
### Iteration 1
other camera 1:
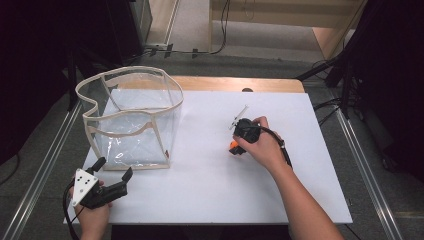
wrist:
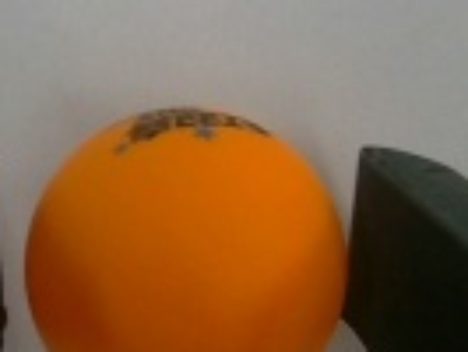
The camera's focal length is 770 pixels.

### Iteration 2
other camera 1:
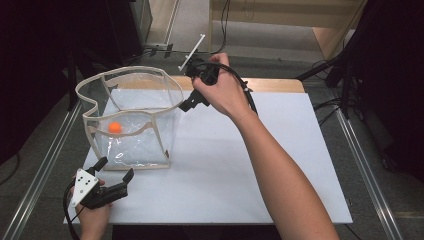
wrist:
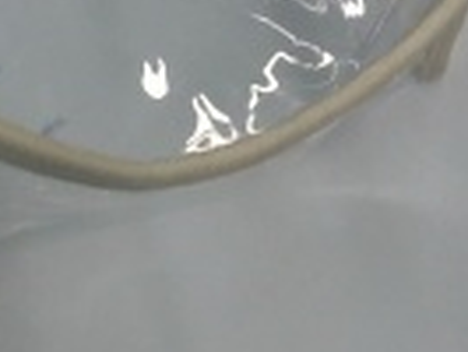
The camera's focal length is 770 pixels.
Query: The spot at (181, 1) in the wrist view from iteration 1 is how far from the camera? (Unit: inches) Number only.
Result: 4.8
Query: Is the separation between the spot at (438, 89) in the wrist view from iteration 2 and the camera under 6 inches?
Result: No.
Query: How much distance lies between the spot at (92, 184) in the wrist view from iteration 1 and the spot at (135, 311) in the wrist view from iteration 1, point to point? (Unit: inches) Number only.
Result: 0.6
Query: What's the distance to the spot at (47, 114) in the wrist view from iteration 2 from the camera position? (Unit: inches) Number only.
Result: 12.6
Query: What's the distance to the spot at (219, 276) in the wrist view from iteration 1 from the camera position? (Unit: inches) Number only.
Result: 3.2
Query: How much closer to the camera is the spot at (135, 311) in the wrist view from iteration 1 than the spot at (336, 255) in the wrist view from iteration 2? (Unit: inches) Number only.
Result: 9.2
